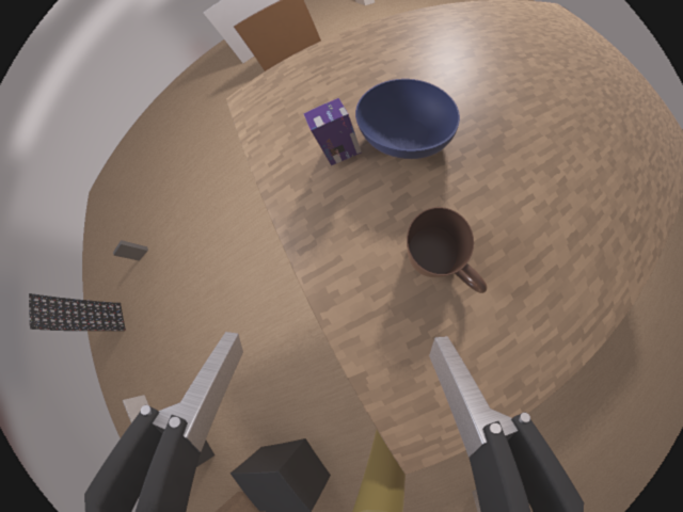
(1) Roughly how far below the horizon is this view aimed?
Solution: 73°
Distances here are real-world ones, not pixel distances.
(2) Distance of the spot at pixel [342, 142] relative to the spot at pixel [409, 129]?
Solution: 11.6 centimeters
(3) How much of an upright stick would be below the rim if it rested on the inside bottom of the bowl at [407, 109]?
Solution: 5.6 centimeters
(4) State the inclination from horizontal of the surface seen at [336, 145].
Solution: 90°
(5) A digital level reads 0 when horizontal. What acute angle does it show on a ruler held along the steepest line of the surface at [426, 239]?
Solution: 0°
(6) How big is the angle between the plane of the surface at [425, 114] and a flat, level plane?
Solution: 35°
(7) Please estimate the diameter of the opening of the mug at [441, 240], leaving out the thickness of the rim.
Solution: 7.1 centimeters
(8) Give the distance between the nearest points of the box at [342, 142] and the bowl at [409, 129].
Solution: 0.8 centimeters
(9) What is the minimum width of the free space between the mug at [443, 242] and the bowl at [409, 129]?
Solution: 8.0 centimeters
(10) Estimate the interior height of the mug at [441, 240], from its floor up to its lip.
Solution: 6.2 centimeters
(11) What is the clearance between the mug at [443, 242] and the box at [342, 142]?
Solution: 14.7 centimeters
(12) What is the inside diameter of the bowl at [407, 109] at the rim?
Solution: 14.1 centimeters
